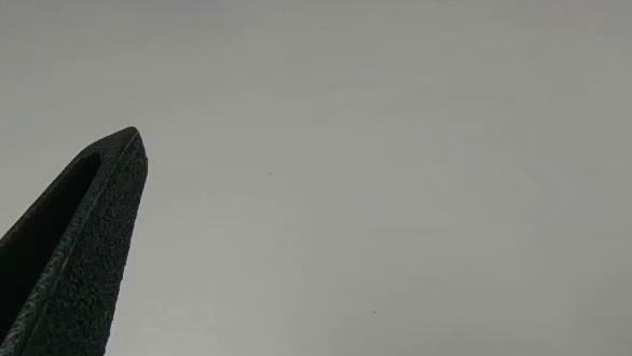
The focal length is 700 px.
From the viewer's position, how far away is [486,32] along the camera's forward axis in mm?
390

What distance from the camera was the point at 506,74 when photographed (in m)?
0.358

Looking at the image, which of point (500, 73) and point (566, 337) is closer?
point (566, 337)

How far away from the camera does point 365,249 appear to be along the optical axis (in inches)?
11.05

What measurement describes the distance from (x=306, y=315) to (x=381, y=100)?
13.5 cm

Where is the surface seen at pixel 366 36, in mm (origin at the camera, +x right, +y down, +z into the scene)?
(30, -82, 402)

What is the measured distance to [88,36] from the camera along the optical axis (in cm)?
43.8

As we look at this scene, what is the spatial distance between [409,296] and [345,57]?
170mm

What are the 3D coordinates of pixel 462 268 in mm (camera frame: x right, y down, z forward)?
(57, 35, 267)

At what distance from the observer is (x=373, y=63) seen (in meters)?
0.380

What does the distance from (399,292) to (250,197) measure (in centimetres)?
8.5

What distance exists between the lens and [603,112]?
0.326 m

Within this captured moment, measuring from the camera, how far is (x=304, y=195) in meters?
0.308

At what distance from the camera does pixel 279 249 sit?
0.287 metres

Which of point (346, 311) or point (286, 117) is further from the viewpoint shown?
point (286, 117)

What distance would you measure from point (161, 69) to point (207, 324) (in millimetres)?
185

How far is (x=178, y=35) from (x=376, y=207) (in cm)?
19.4

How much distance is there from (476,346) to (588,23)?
23.2 centimetres

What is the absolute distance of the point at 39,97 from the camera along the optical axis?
1.284 ft

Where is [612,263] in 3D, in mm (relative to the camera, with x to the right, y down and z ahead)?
(114, 33, 259)
